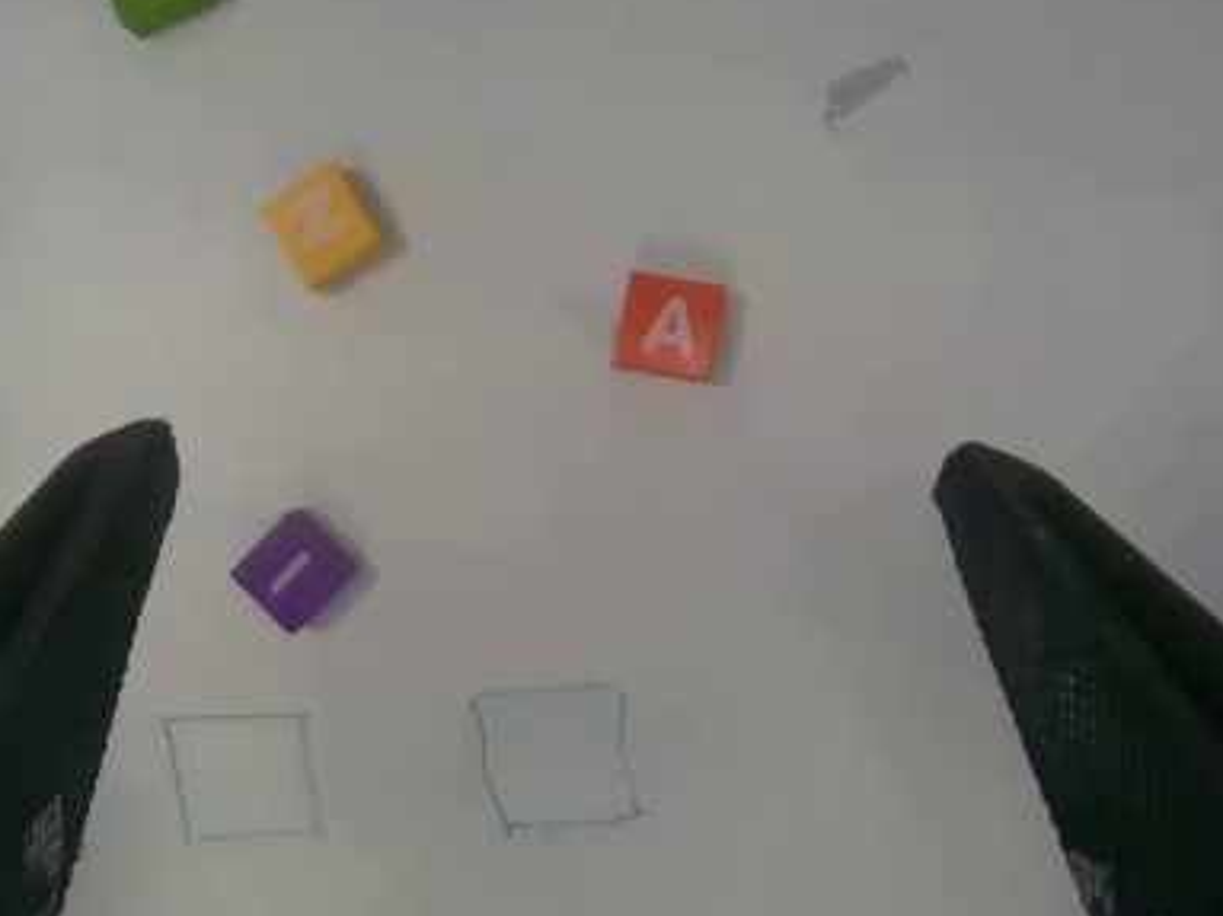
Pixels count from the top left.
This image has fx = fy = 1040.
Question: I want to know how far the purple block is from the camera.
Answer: 339 mm

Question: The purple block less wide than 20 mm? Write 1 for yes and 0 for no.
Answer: 0

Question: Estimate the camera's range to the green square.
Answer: 330 mm

